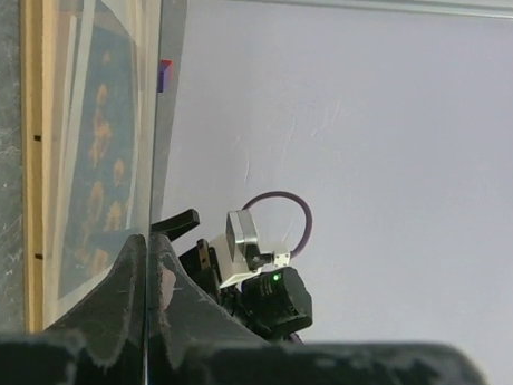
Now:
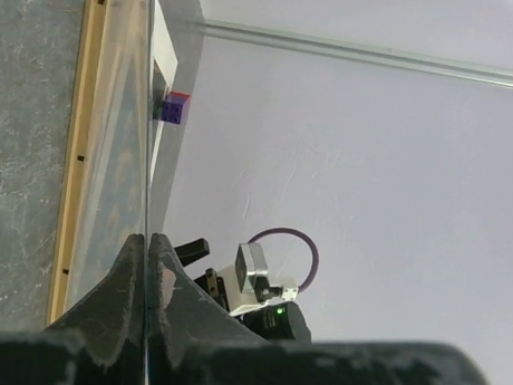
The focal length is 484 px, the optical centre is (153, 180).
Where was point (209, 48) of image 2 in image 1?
[193, 10]
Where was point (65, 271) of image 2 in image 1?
[38, 256]
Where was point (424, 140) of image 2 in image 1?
[428, 85]
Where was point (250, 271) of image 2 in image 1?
[239, 240]
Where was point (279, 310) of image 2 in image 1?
[275, 277]
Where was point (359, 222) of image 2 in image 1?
[365, 177]
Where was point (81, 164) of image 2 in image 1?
[40, 144]
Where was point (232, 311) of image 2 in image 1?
[225, 282]
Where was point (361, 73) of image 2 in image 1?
[357, 20]
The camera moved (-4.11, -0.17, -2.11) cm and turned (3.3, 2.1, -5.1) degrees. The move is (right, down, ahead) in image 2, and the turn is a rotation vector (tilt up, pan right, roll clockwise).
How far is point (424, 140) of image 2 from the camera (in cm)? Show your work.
In image 1: (428, 85)
Lens distortion: small
With the camera's turn undone = (428, 85) rotated by (-3.3, -2.1, 5.1) degrees = (409, 138)
Shift in x = 409 − 424 = -15 px
Pixels from centre = 409 − 153 = 256 px
Depth = (focal length × move right − pixels from centre × move ahead) ÷ shift = (484 × (-4.11) − 256 × (-2.11)) ÷ (-15) = (-1989.24 − (-540.16)) ÷ (-15) = -1449.08 ÷ (-15) = 96.6 cm
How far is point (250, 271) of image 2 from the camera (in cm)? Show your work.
In image 1: (239, 240)
Lens distortion: small
With the camera's turn undone = (239, 240) rotated by (-3.3, -2.1, 5.1) degrees = (215, 275)
Shift in x = 215 − 250 = -35 px
Pixels from centre = 215 − 153 = 62 px
Depth = (focal length × move right − pixels from centre × move ahead) ÷ shift = (484 × (-4.11) − 62 × (-2.11)) ÷ (-35) = (-1989.24 − (-130.82)) ÷ (-35) = -1858.42 ÷ (-35) = 53.1 cm
